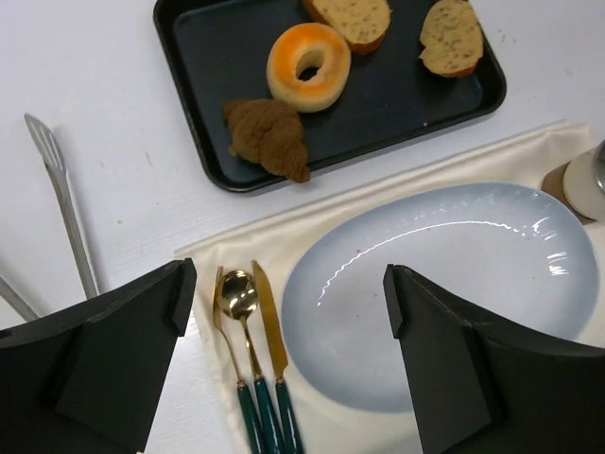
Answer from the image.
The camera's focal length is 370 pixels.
What's the grasp width for the bread at (267, 135) (centimetres)?
Answer: 6.7 centimeters.
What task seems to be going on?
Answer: The gripper seems to be setting up or serving a meal, perhaps moving bread to the plate.
Roughly how far is the black tray at (397, 95) from the bread at (267, 135) in the actual scene (centimetres)?
Answer: 17.3 centimeters.
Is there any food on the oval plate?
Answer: No, it's empty
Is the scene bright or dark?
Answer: Brightly lit
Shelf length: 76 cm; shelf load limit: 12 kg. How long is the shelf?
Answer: 76 cm
Depth-wise, which is further back, the black tray at (397, 95) or the bread at (267, 135)?
Answer: The black tray.
